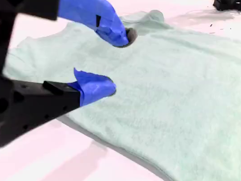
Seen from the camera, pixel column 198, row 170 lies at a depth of 114 mm.
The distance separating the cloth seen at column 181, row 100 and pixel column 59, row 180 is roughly 110 mm.
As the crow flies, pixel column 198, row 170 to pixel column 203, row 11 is 364 mm.
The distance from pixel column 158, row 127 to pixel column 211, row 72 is 100 mm.
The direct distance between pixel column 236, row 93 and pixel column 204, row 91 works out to 28 mm.
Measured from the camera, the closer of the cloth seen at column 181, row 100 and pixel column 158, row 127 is pixel column 158, row 127.
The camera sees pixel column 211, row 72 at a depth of 197 mm.
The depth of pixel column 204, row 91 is 172 mm.
